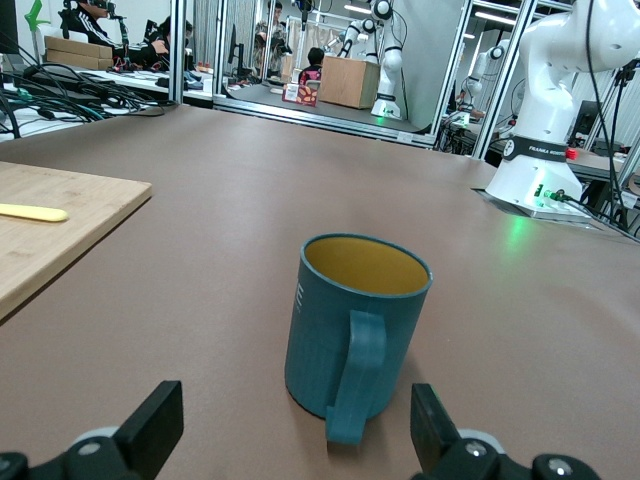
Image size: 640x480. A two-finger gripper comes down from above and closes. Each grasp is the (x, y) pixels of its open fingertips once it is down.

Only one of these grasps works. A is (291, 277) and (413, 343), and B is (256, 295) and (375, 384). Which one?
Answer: A

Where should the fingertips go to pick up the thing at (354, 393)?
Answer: [[285, 289], [428, 326]]

